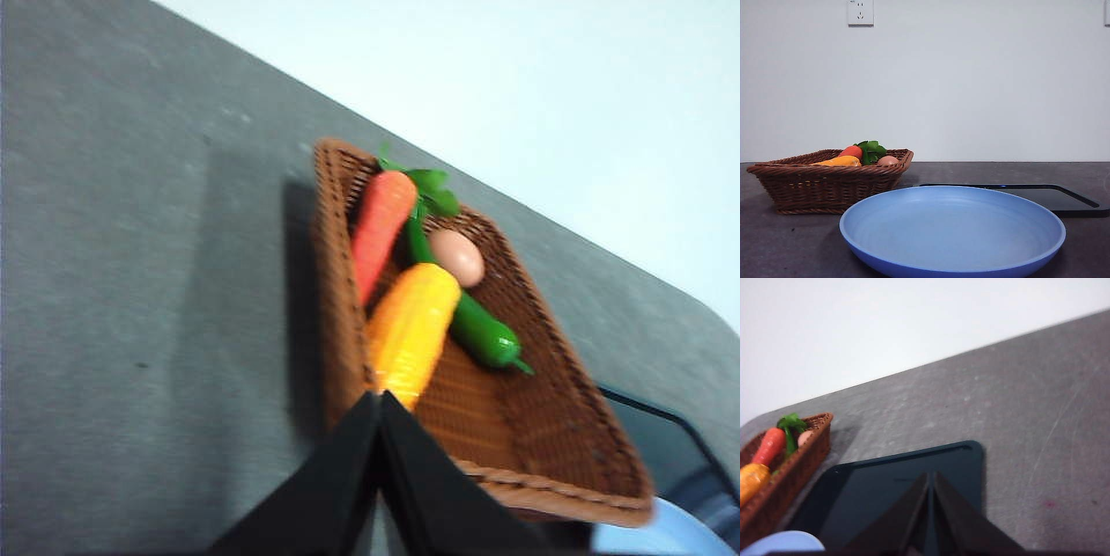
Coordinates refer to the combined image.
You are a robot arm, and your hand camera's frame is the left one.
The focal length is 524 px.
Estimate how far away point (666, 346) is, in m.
0.727
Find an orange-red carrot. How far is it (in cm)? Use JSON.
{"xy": [383, 227], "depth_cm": 37.0}
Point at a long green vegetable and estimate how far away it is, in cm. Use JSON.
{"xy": [484, 335], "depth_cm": 37.2}
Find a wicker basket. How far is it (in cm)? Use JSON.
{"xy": [555, 427], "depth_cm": 33.6}
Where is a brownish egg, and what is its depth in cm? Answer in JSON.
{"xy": [457, 256], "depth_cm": 43.3}
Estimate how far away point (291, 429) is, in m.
0.263
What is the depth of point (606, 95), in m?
0.774
